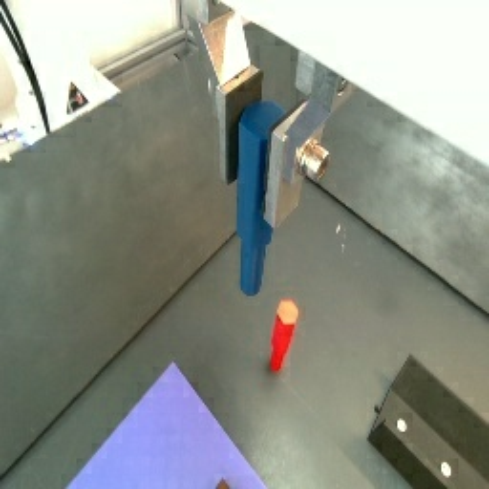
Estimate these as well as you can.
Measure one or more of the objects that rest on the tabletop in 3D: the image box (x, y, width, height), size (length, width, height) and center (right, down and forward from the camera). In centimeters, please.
- red peg: [269, 300, 29, 72]; [2.1, 2.0, 10.1]; [4.1, 8.5, 34.5] cm

